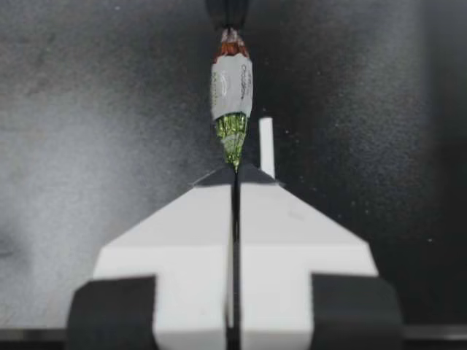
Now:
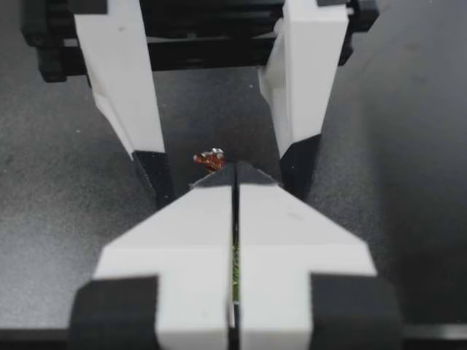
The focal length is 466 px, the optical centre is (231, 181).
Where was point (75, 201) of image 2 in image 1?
[119, 81]
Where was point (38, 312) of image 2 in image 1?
[92, 187]
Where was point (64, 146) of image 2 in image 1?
[104, 23]
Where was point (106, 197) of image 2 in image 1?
[150, 78]
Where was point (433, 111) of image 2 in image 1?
out of view
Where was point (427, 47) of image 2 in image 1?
out of view
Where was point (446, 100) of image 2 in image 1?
out of view
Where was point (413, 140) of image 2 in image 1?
out of view
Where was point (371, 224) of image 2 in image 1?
[416, 109]
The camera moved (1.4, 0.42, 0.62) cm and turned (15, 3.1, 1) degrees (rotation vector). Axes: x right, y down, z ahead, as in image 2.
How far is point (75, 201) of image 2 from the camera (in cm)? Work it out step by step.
In image 1: (119, 81)
Lens distortion: small
With the camera's turn undone = (119, 81) rotated by (-15, -3.1, -1) degrees = (94, 206)
Disparity in x = 94 - 75 = 19 px
Pixels from centre = 94 - 231 = -137 px
Depth = (focal length * move right - pixels from centre * move ahead) / disparity = (466 * 1.4 - (-137) * 0.62) / 19 = (652.4 - (-84.94)) / 19 = 737.34 / 19 = 38.8 cm
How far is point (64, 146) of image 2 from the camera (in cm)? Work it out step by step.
In image 1: (104, 23)
Lens distortion: small
With the camera's turn undone = (104, 23) rotated by (-15, -3.1, -1) degrees = (82, 152)
Disparity in x = 82 - 64 = 18 px
Pixels from centre = 82 - 231 = -149 px
Depth = (focal length * move right - pixels from centre * move ahead) / disparity = (466 * 1.4 - (-149) * 0.62) / 18 = (652.4 - (-92.38)) / 18 = 744.78 / 18 = 41.4 cm
